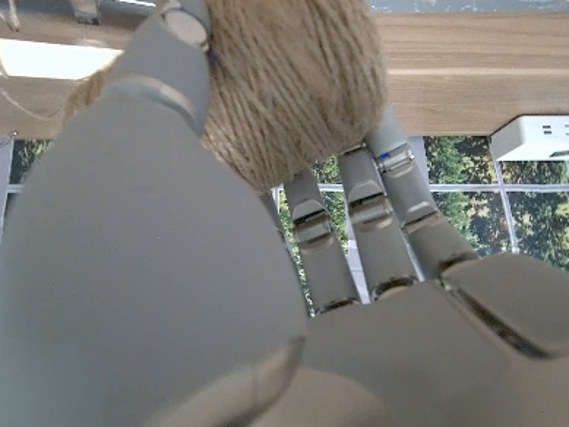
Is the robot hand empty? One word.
No

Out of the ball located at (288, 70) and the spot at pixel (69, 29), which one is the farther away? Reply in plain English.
The spot at pixel (69, 29).

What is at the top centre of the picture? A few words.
A ball of brown twine

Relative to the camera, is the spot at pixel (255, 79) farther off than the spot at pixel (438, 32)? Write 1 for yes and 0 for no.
0

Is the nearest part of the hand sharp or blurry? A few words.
It looks blurry

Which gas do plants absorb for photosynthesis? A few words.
Carbon dioxide

